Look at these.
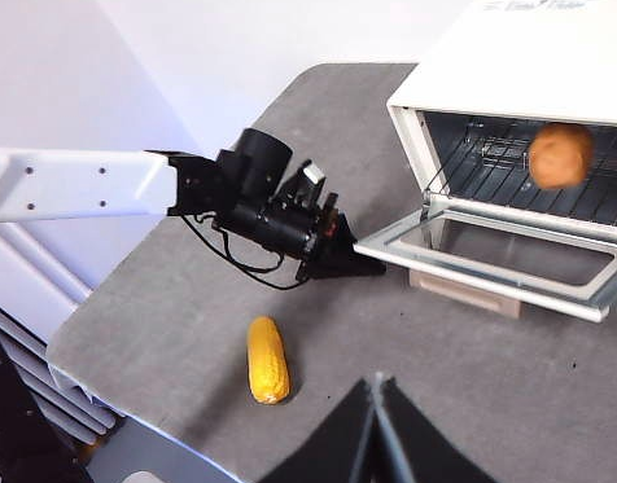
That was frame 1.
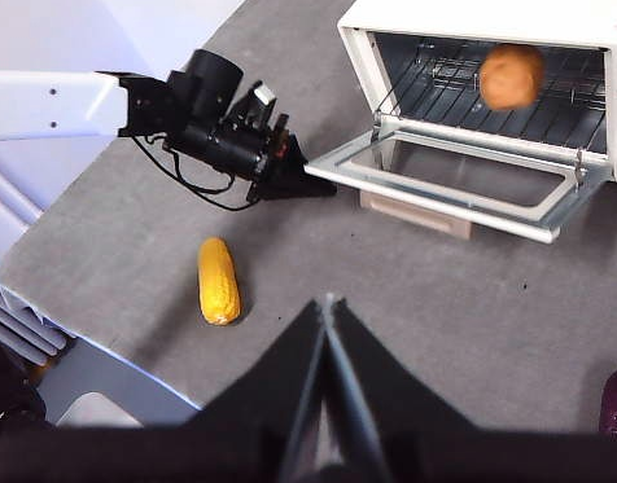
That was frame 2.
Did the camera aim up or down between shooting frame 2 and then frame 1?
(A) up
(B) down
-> (A)
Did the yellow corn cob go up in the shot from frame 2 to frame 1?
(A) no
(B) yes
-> (A)
